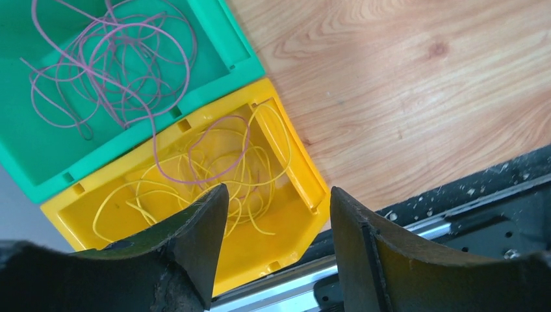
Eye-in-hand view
The image puts the yellow bin at pixel x=260, y=244 at a depth of 232 mm.
The image puts point x=516, y=145 at a depth of 245 mm.
Point x=420, y=75 is at a depth of 234 mm.
Of point x=118, y=249 and point x=23, y=108, the one nearer the lens is point x=118, y=249.
A string stretched from the yellow bin at pixel x=260, y=244 to point x=516, y=145 would measure 240 mm.
The direct distance between point x=255, y=229 and point x=118, y=249 works out to 196 mm.
Looking through the camera, point x=390, y=135 is about 248 mm away.
Point x=255, y=229 has a depth from the camera of 257 mm.
